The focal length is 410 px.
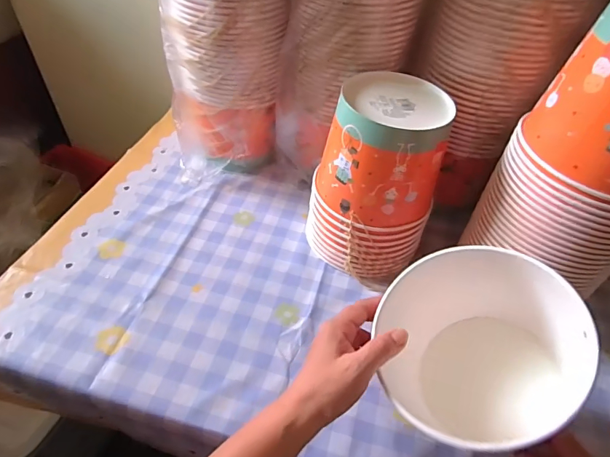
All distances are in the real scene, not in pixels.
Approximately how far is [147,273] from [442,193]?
1.468ft

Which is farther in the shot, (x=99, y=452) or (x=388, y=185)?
(x=99, y=452)

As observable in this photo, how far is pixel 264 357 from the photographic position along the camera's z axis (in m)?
0.48

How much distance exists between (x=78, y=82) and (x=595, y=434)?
49.74 inches

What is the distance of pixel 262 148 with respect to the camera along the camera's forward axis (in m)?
0.69

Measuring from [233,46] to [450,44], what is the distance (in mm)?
281

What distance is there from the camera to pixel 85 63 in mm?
1078

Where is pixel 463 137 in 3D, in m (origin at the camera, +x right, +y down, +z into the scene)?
(0.211, -0.121, 0.549)

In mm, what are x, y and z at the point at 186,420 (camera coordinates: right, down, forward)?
(-123, 199, 428)

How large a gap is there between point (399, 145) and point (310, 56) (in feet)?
0.65

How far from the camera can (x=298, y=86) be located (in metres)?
0.58

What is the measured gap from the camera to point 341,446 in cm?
42.5

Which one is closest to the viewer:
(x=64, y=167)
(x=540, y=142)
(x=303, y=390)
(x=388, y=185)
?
(x=303, y=390)

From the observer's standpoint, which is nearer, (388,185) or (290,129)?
(388,185)

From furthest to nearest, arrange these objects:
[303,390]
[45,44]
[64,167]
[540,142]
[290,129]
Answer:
[64,167], [45,44], [290,129], [540,142], [303,390]

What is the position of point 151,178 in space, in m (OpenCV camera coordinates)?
(-0.262, -0.085, 0.706)

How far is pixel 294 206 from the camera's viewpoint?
67.7cm

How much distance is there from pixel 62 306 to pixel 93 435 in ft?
2.37

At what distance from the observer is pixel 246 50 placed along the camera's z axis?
56.4cm

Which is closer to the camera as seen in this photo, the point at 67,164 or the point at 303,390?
the point at 303,390

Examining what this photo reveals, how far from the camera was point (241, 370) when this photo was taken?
46.7 centimetres

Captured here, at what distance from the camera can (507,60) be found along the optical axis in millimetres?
474

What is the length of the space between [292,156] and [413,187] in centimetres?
24.0
